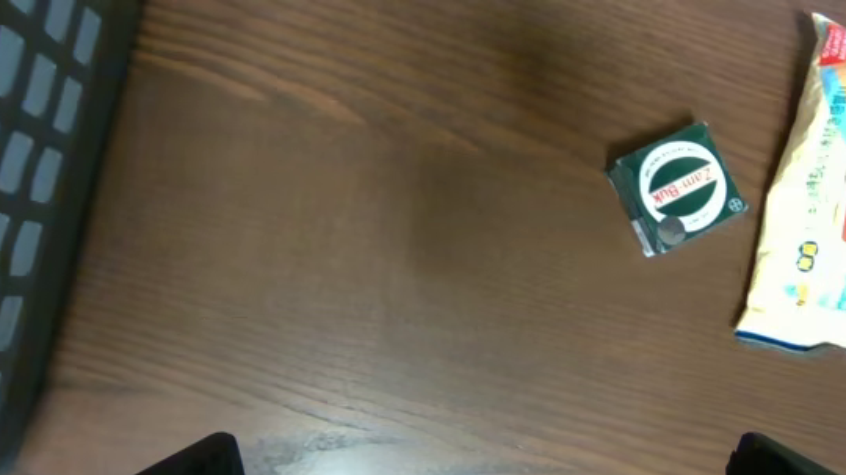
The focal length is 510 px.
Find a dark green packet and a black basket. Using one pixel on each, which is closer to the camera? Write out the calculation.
Dark green packet: at (671, 181), depth ~ 30.3 cm
Black basket: at (55, 44), depth ~ 23.0 cm
Comparison: 23.0 < 30.3
Closer: black basket
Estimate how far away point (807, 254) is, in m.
0.30
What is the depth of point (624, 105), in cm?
33.1
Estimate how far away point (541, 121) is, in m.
0.32
